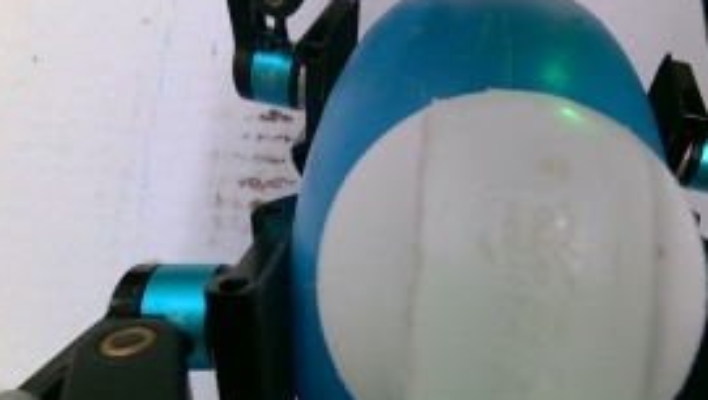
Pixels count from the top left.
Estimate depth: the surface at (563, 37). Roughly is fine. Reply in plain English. In camera coordinates, the surface at (563, 37) has a depth of 8 centimetres.
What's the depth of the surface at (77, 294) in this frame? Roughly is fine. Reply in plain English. In camera coordinates, the surface at (77, 294) has a depth of 29 centimetres.
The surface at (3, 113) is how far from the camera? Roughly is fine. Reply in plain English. The distance between the lens and the surface at (3, 113) is 31 centimetres.
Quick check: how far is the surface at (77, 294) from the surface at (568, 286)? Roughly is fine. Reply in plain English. The segment joining the surface at (77, 294) and the surface at (568, 286) has a length of 29 centimetres.
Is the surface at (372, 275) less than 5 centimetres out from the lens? No
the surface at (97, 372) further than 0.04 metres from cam Yes
